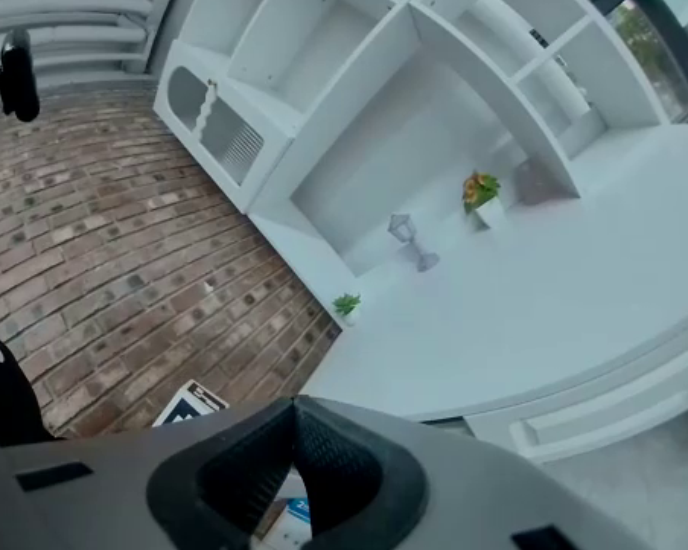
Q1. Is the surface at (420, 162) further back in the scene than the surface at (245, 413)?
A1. yes

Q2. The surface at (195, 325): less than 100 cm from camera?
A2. yes

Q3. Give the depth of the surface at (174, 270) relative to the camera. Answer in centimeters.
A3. I'd say 55.2 cm.

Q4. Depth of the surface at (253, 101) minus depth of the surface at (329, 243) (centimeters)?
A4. -44.7 cm, approximately.

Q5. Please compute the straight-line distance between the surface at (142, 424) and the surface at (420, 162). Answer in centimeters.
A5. 105.8 cm

